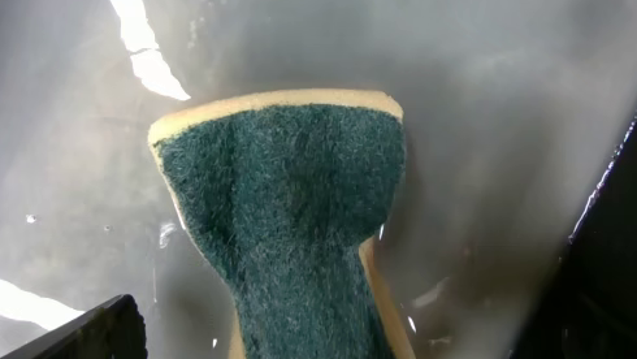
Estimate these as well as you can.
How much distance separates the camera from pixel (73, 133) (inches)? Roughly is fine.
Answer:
About 4 in
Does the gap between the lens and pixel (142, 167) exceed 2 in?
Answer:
Yes
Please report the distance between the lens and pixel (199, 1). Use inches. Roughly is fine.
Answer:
About 4 in
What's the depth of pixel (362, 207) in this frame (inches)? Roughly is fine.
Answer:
About 4 in
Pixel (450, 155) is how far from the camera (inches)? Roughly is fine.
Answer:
About 5 in
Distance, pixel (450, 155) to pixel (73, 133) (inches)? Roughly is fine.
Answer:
About 4 in
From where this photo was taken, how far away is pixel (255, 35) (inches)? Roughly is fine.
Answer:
About 4 in
